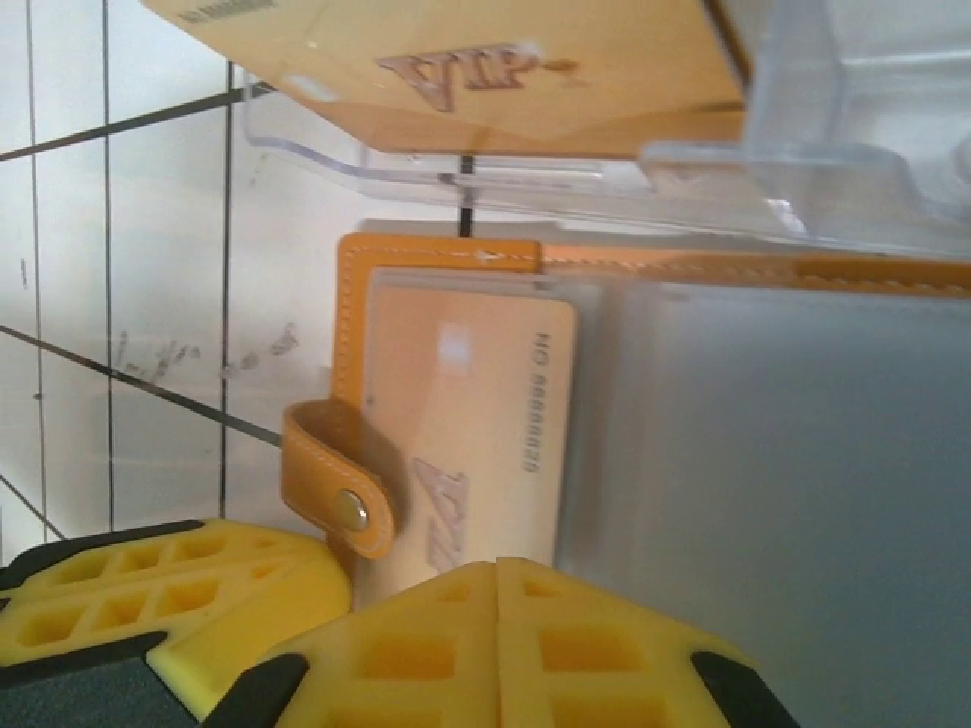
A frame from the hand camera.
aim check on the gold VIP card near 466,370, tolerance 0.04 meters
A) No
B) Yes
B

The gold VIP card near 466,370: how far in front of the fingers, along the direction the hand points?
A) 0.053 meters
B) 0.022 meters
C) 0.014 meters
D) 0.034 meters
D

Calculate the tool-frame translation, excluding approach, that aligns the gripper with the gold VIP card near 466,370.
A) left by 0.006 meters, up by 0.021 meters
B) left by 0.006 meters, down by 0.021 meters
A

